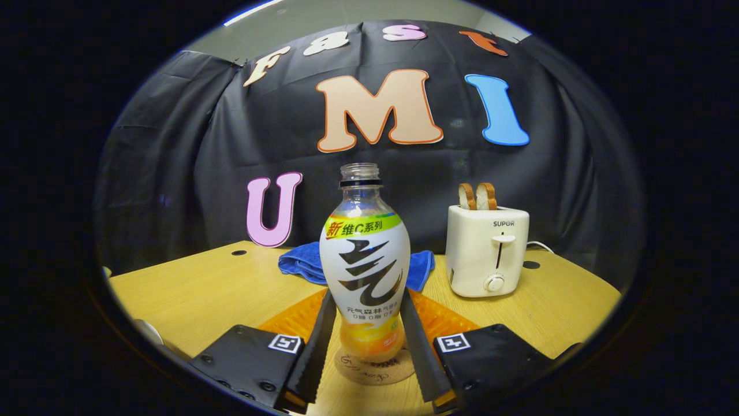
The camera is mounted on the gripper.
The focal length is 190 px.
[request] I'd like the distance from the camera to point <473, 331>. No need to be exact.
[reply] 0.07 metres
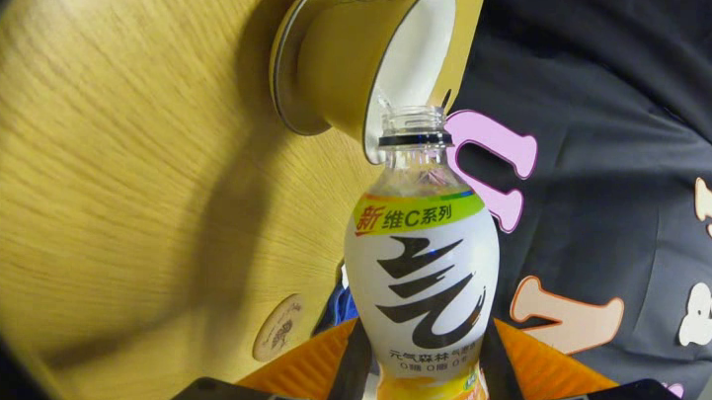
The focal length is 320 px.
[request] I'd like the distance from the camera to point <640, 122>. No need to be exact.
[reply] 0.81 metres
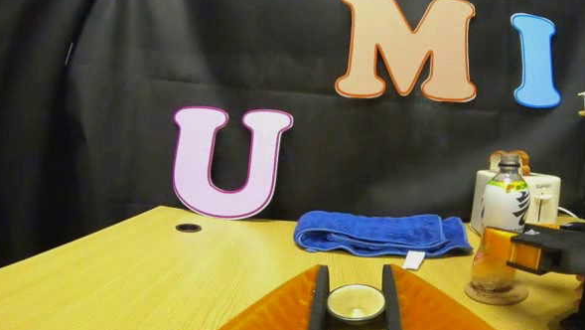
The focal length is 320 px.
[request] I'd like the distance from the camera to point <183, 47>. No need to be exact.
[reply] 0.90 metres
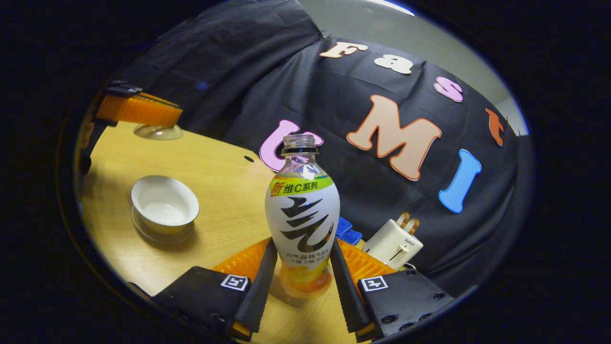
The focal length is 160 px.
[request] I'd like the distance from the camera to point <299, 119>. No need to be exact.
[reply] 0.93 metres
